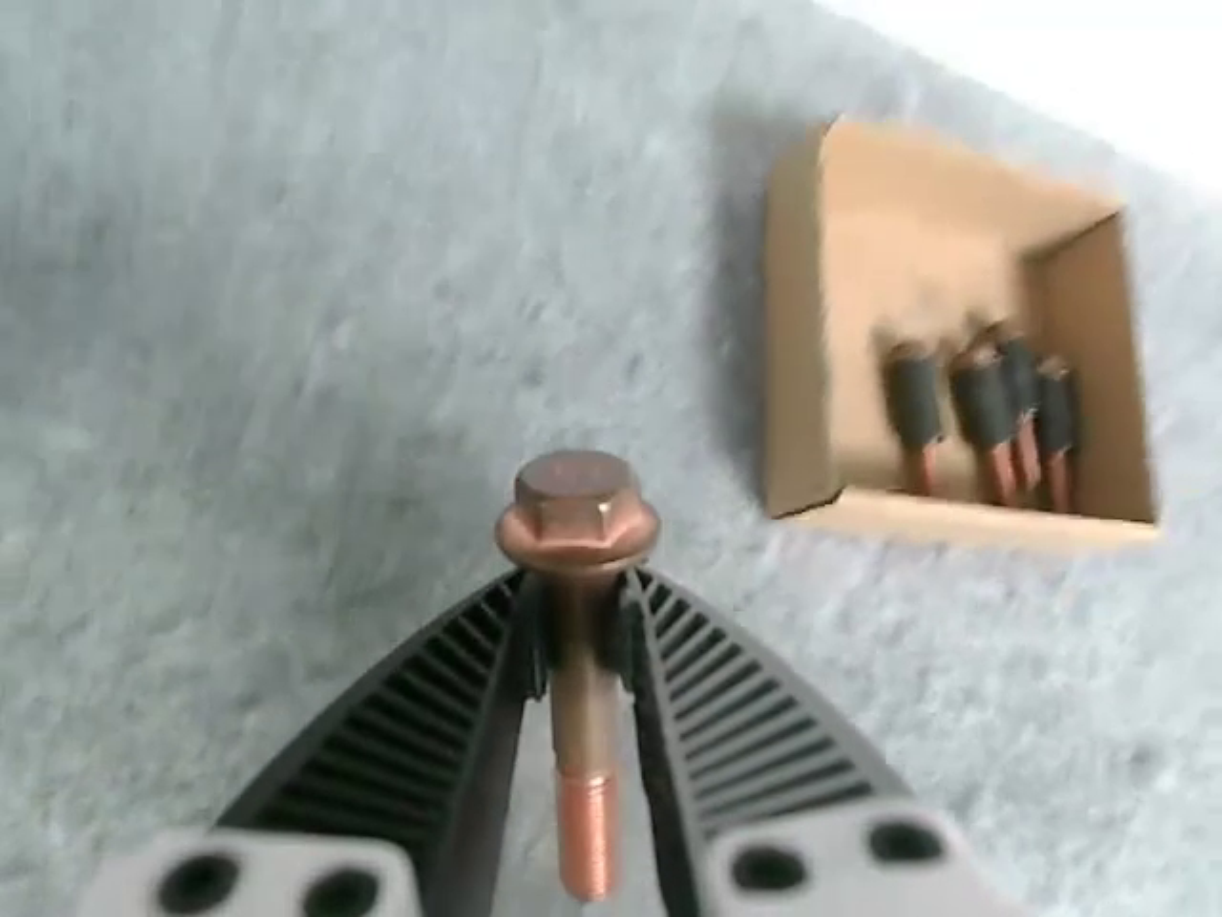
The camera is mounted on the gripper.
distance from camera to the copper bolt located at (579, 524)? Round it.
I'd estimate 0.12m.
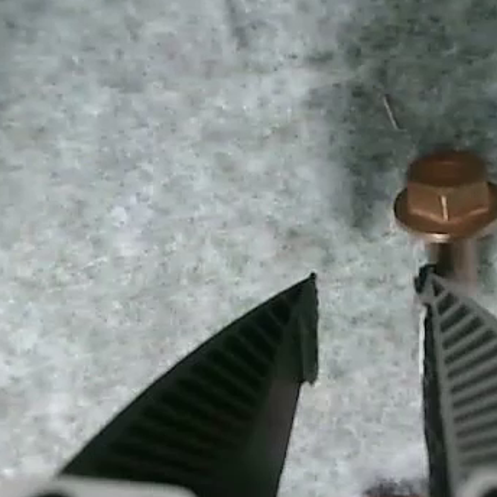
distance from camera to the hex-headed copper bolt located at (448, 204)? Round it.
I'd estimate 0.12m.
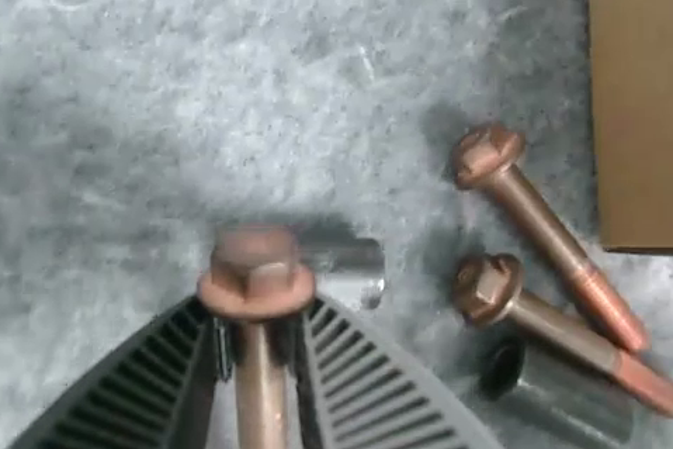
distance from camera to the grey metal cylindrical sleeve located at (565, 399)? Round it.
I'd estimate 0.16m.
